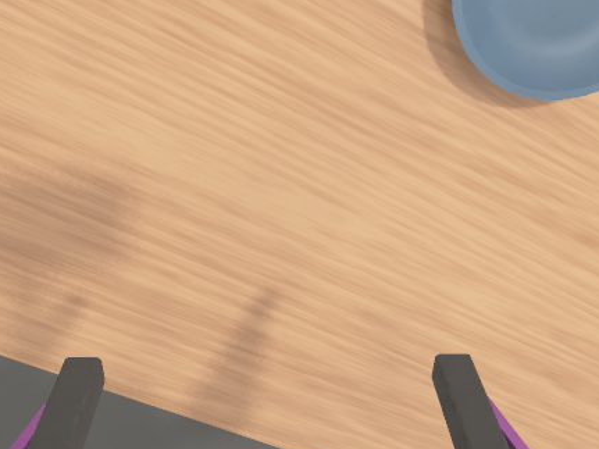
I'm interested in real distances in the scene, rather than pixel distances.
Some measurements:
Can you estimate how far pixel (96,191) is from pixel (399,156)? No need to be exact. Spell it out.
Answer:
twelve centimetres
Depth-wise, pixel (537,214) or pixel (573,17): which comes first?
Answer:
pixel (573,17)
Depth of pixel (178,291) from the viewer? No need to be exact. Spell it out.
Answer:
twenty-five centimetres
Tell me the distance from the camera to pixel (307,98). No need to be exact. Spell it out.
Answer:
twenty-one centimetres
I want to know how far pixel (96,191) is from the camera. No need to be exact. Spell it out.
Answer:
twenty-two centimetres
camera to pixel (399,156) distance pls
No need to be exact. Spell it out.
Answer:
twenty-two centimetres
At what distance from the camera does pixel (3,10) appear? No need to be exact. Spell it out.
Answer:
nineteen centimetres
